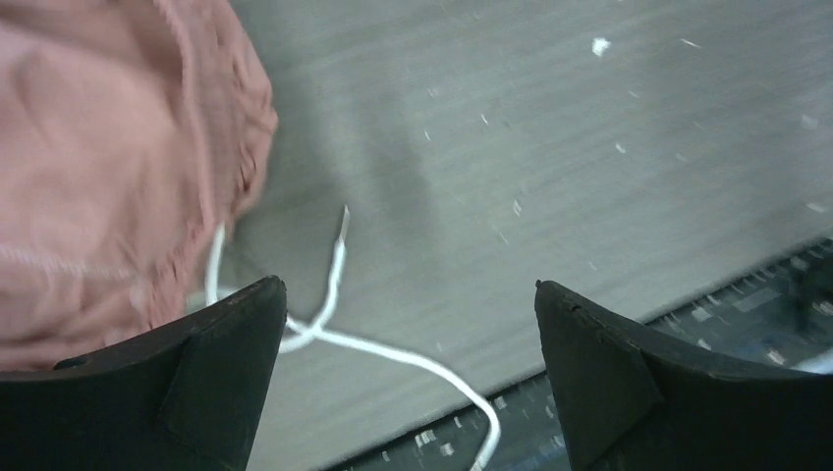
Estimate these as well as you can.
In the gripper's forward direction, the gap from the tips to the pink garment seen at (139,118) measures 6.4 centimeters.
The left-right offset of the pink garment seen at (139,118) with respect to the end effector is 10.9 centimeters left.
